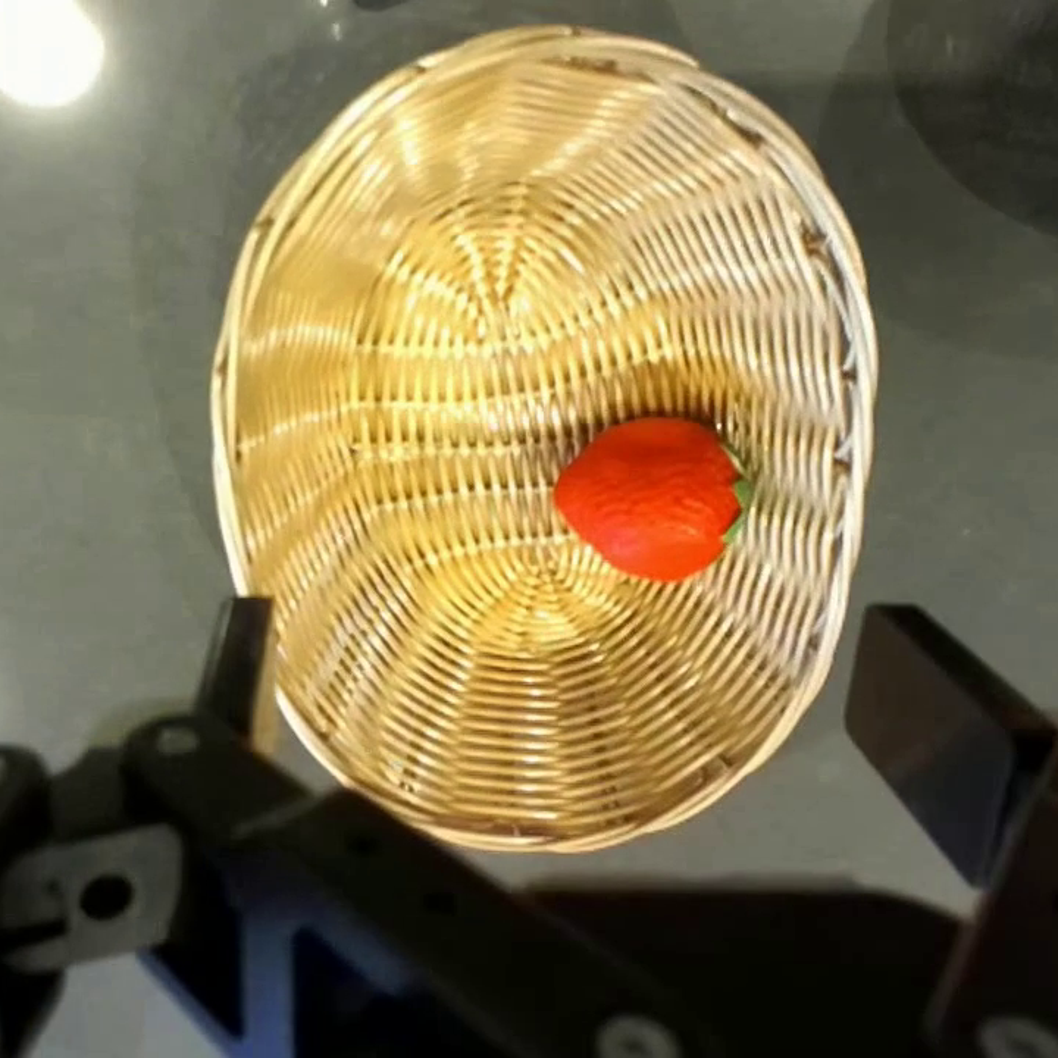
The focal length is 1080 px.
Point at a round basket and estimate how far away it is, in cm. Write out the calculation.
Location: (550, 259)
Edges: (213, 418), (869, 459)
Span in the image = sqrt((869 - 213)^2 + (459 - 418)^2) = 657 px
Real span: about 15.9 cm
Depth = focal length * real span / span in the image = 1080 * 15.9 / 657 = 26.1 cm
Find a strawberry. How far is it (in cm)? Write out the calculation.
Location: (654, 487)
Edges: (597, 437), (719, 554)
Span in the image = sqrt((719 - 597)^2 + (554 - 437)^2) = 169 px
Real span: about 4.5 cm
Depth = focal length * real span / span in the image = 1080 * 4.5 / 169 = 28.8 cm
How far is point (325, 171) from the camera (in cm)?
22.9
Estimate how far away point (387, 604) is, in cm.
32.7
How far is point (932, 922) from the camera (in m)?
0.09
